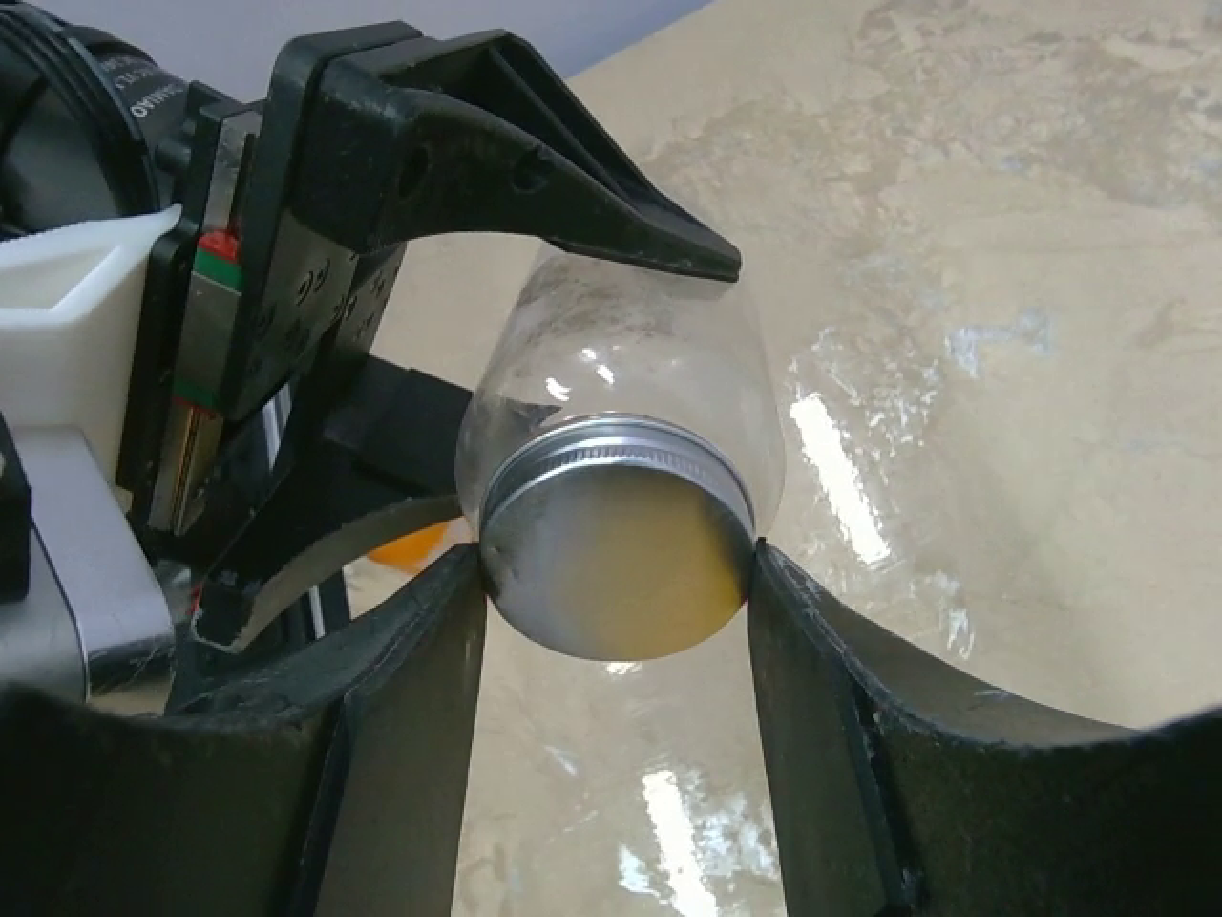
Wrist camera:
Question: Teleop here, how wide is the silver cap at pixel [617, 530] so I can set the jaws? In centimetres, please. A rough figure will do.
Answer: 5cm

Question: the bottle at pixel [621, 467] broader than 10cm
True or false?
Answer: false

